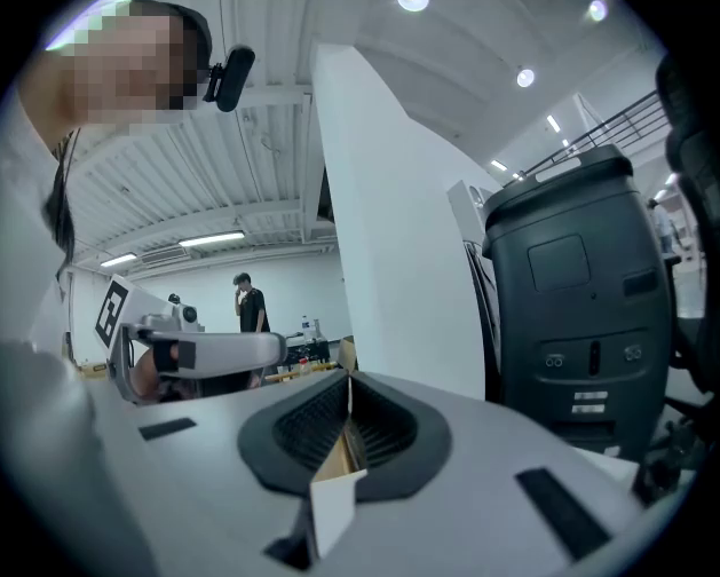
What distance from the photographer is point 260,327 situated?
2.27m

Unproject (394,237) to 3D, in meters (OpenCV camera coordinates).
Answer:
(0.062, -0.092, 0.302)

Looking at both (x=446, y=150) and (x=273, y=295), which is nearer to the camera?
(x=446, y=150)

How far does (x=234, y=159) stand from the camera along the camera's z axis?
1.40m

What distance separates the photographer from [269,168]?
67.85 inches

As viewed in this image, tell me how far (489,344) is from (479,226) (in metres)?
1.22

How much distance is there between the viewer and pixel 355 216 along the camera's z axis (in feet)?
1.04

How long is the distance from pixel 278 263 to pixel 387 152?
3715 mm

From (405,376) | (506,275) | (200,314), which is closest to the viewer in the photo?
(405,376)

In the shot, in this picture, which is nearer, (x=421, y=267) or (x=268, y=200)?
(x=421, y=267)

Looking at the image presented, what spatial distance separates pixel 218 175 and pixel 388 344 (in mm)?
2556

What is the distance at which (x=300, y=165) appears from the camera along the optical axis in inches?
64.60

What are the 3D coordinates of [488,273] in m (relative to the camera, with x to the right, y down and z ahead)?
(0.692, -0.083, 0.815)

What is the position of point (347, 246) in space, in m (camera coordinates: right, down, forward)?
(-0.029, -0.098, 0.396)

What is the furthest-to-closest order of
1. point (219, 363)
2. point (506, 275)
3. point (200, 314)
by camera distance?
point (200, 314), point (506, 275), point (219, 363)

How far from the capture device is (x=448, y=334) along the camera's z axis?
30.6 cm

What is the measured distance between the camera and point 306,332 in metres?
1.47

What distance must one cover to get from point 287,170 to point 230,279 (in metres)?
2.72

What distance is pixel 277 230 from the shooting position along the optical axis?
308.2cm

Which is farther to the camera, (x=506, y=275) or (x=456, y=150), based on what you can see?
(x=456, y=150)

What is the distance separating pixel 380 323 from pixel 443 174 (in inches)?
89.86

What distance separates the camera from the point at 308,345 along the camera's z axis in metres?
1.35

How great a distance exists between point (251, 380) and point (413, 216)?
360 mm
